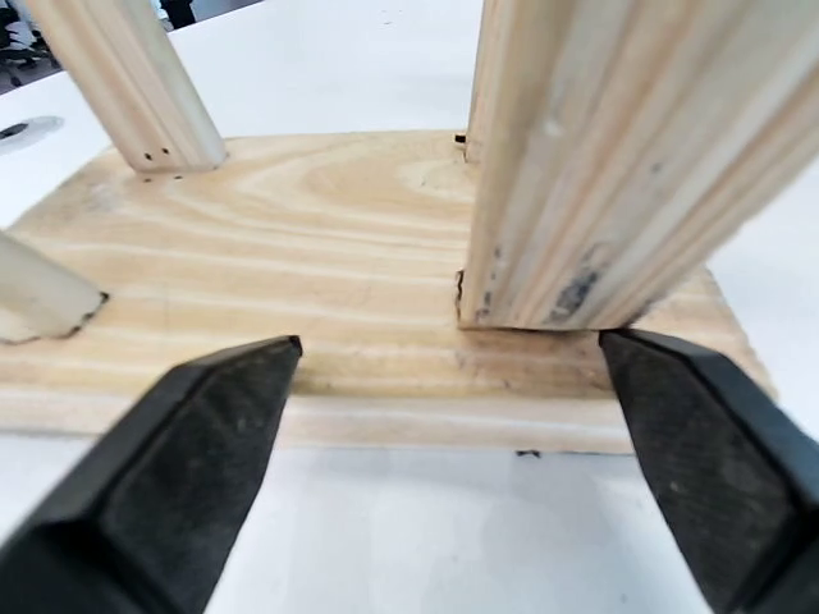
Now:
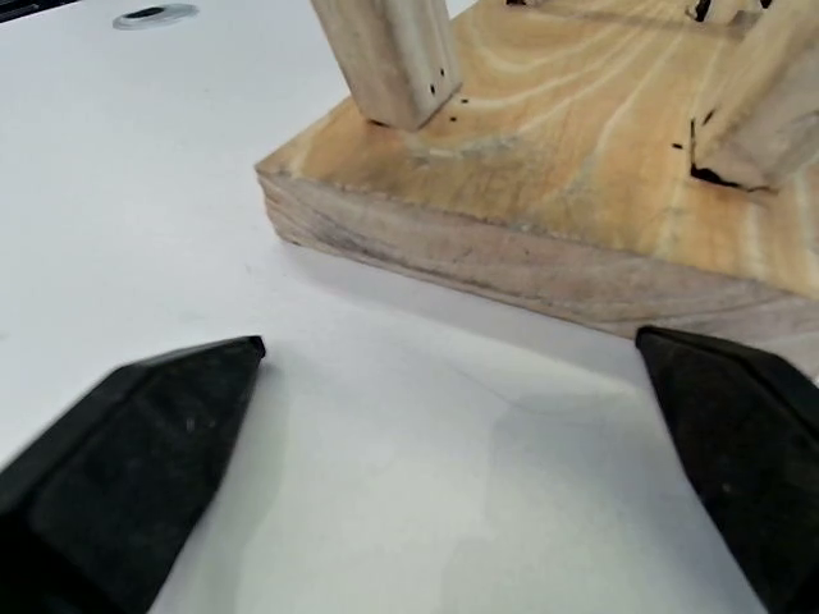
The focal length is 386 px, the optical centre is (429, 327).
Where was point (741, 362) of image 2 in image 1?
on the gripper
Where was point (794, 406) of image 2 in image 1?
on the gripper
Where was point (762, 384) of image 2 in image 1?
on the gripper
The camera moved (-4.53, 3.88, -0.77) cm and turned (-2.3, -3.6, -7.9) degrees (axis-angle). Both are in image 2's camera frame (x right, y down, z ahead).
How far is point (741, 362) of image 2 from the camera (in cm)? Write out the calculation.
Same point in image 1: it moves with the camera, so can't triangulate
Depth ≈ 6.5 cm
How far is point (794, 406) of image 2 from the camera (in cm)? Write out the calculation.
Same point in image 1: it moves with the camera, so can't triangulate
Depth ≈ 5.5 cm
